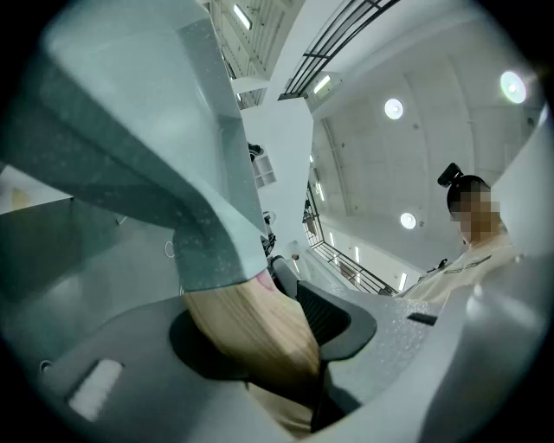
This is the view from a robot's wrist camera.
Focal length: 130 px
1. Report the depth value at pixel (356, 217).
Pixel (356, 217) has a depth from the camera of 5.233m.
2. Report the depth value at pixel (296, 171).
Pixel (296, 171) has a depth from the camera of 3.364m.
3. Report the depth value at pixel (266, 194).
Pixel (266, 194) has a depth from the camera of 3.271m.
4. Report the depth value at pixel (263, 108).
Pixel (263, 108) has a depth from the camera of 2.636m.
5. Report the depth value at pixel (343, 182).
Pixel (343, 182) has a depth from the camera of 5.272m.
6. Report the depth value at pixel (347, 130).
Pixel (347, 130) has a depth from the camera of 3.980m.
